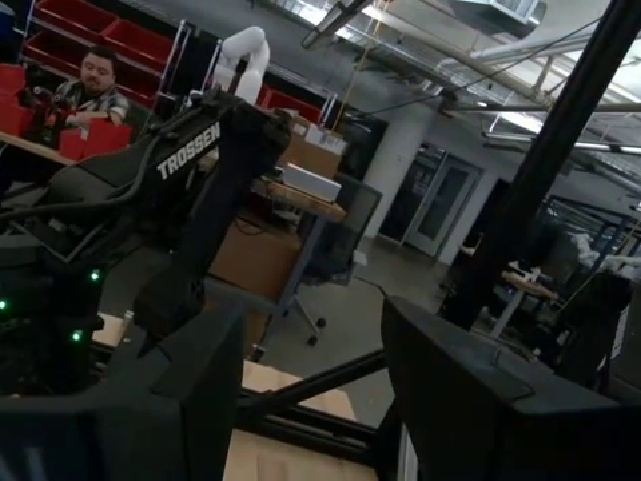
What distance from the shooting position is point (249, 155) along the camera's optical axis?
1.737 feet

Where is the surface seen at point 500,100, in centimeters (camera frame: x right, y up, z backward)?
(210.5, 164.9, -530.4)

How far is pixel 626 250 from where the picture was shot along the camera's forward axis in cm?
484.3

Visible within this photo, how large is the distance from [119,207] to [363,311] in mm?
3888

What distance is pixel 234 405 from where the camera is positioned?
0.303 ft

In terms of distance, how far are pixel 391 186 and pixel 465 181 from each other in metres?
0.92

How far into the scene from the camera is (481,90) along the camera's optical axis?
17.327ft

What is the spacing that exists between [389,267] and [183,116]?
16.975 feet

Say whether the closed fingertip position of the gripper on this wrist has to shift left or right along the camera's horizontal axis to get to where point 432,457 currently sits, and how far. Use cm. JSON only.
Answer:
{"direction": "right", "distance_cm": 2.1}

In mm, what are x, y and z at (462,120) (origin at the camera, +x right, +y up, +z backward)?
(1756, 1491, -5568)

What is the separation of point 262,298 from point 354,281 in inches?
111.81

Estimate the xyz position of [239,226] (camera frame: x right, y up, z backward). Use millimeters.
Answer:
(-412, 71, -2162)

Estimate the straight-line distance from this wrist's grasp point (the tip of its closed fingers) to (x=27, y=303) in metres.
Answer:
0.30

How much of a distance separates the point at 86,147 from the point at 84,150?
0.01m

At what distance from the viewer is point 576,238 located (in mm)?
5050

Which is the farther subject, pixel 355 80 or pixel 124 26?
pixel 355 80

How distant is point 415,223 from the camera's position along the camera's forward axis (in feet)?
18.83

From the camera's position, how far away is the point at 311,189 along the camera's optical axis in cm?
220.9

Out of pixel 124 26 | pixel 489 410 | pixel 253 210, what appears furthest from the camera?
pixel 124 26

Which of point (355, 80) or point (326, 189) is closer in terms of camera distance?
point (326, 189)

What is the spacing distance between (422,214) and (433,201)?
218 mm

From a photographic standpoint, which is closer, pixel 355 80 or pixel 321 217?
pixel 321 217

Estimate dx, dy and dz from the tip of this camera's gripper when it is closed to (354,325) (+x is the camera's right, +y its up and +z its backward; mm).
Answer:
(279, -701, -3601)

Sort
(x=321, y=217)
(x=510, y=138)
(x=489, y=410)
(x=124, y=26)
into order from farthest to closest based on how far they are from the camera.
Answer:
1. (x=510, y=138)
2. (x=124, y=26)
3. (x=321, y=217)
4. (x=489, y=410)

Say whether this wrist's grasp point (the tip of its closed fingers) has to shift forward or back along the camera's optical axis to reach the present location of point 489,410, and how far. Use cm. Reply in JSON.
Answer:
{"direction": "back", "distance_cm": 4.4}

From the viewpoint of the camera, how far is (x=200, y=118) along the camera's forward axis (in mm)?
450

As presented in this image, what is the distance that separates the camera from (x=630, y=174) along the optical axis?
5114 mm
